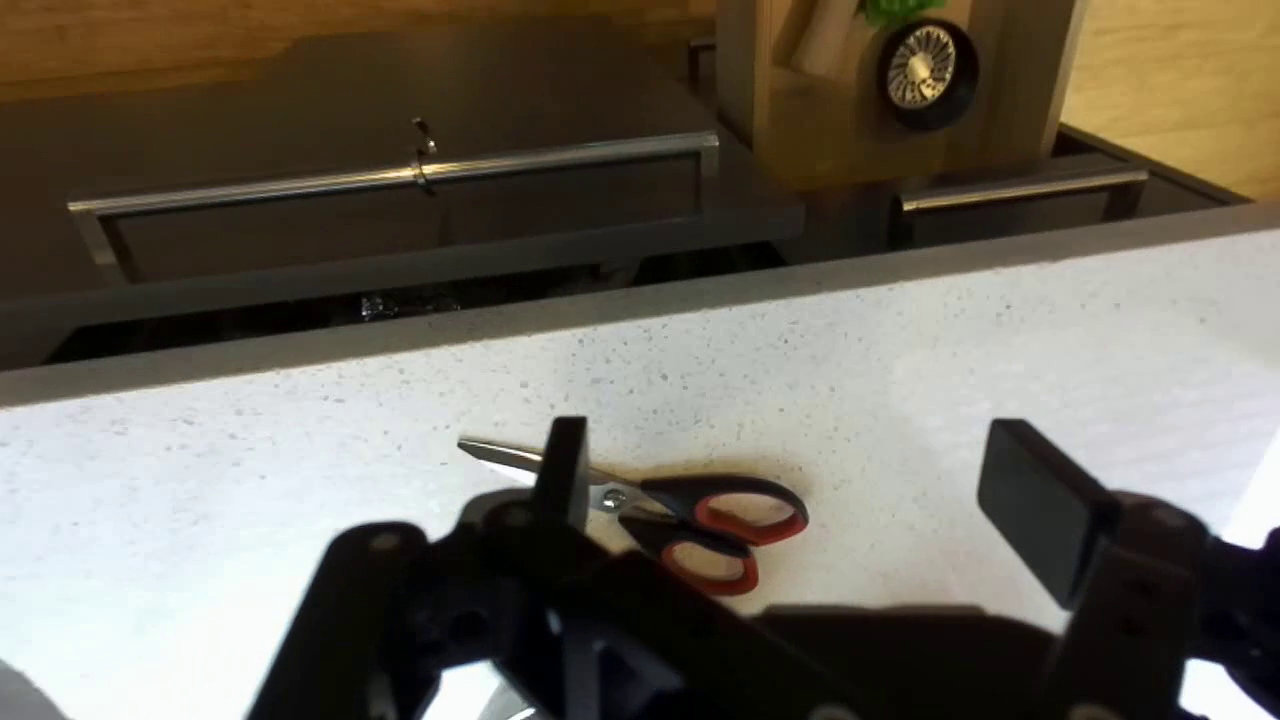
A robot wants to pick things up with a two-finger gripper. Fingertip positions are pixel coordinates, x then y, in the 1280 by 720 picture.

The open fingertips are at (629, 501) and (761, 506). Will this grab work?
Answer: No

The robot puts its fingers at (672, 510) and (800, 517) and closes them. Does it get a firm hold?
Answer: No

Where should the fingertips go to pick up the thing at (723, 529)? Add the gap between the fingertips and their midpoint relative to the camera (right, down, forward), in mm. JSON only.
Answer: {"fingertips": [[680, 550], [799, 476]], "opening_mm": 88, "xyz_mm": [58, 94, 455]}

